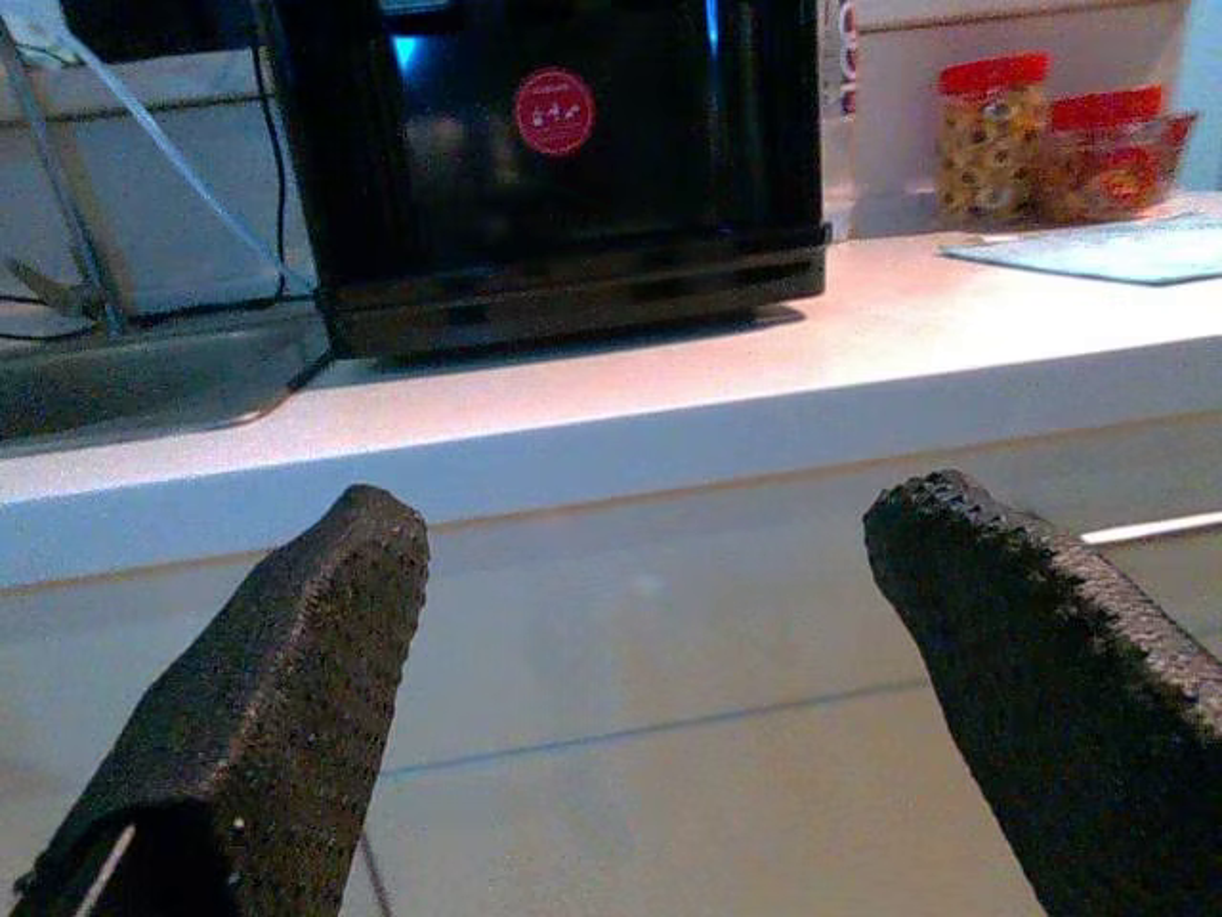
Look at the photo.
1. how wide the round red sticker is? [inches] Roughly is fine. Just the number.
2
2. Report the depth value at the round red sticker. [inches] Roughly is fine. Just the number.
17
